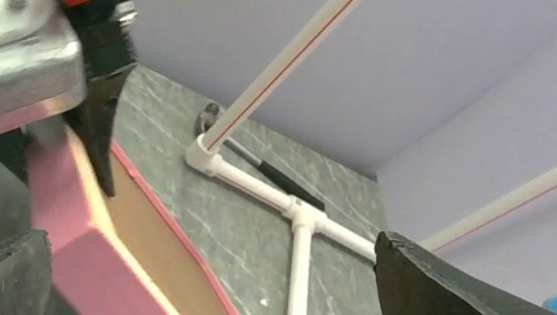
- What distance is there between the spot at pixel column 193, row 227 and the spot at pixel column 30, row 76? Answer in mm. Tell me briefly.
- About 590 millimetres, straight-line.
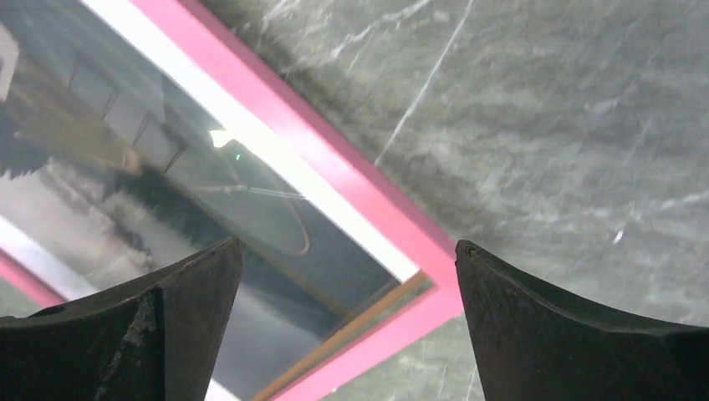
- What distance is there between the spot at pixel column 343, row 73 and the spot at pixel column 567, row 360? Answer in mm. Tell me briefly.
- About 202 millimetres, straight-line.
